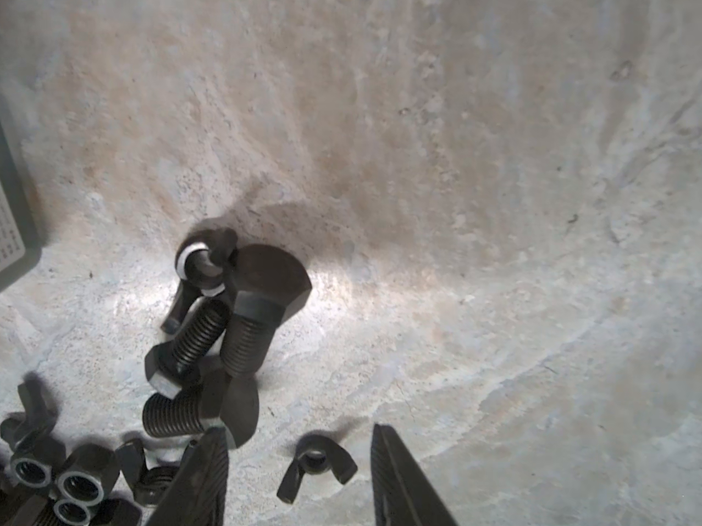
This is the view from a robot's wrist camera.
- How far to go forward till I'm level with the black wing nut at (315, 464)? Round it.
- approximately 4 cm
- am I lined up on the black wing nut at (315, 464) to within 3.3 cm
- no
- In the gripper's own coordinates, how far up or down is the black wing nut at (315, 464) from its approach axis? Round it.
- down 6 cm
